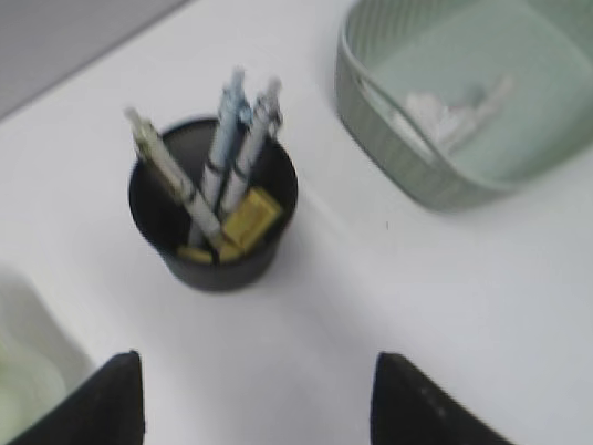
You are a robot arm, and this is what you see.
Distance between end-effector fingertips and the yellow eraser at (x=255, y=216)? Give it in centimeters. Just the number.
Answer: 18.2
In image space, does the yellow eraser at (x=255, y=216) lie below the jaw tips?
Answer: no
